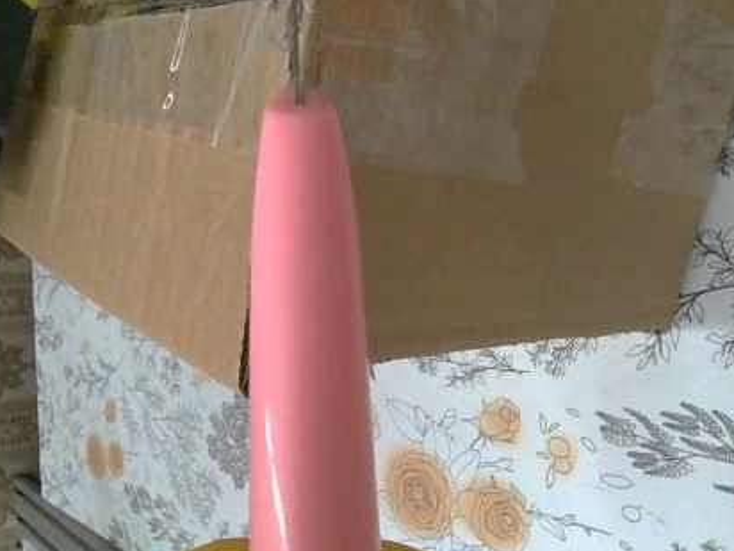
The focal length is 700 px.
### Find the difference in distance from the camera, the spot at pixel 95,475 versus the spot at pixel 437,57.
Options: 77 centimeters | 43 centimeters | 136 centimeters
43 centimeters

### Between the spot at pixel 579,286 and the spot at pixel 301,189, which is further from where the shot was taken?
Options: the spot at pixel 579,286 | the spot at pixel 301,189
the spot at pixel 579,286

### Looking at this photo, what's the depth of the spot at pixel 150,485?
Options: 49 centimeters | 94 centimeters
49 centimeters

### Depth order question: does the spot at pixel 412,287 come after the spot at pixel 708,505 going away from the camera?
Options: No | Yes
No

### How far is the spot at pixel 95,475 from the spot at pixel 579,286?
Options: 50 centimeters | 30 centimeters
50 centimeters

